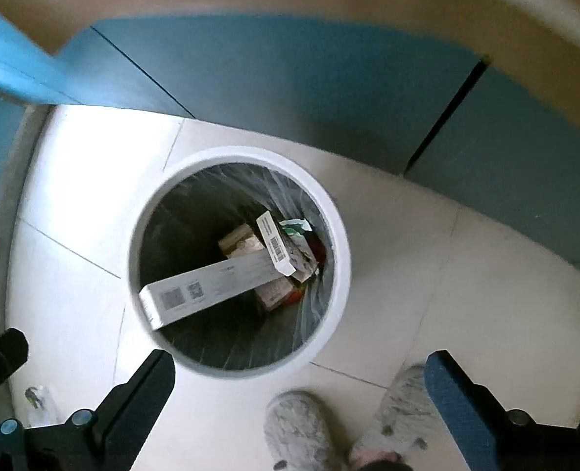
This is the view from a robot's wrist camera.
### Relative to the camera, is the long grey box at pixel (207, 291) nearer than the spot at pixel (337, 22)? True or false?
False.

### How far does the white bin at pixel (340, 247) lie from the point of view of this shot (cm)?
About 26.1 cm.

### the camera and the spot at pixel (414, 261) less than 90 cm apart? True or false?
True.

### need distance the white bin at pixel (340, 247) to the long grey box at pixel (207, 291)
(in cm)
About 16.4 cm.

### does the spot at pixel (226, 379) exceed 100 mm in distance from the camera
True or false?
True.

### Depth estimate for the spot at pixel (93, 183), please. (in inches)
About 25.2 in.

